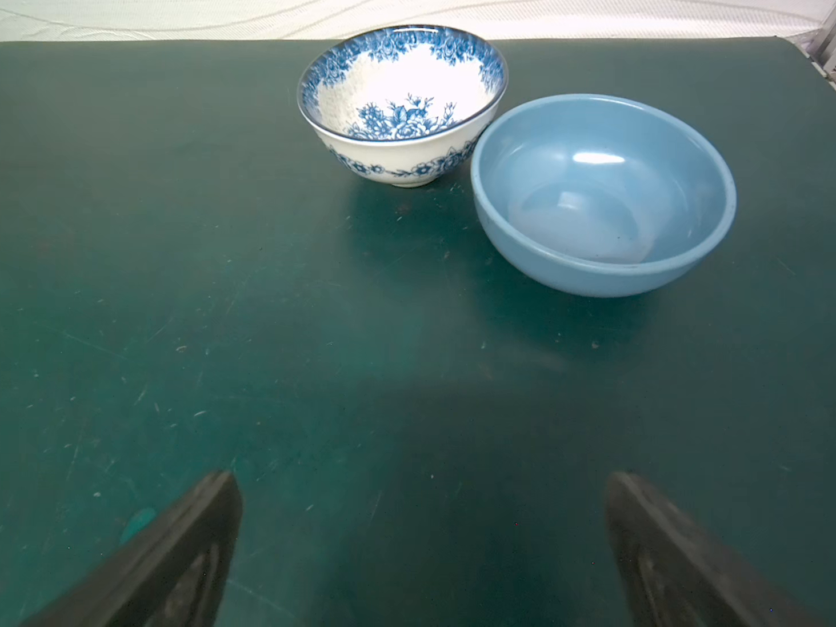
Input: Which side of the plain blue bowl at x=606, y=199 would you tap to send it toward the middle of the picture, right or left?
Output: right
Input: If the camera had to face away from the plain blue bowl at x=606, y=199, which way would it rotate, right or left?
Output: left
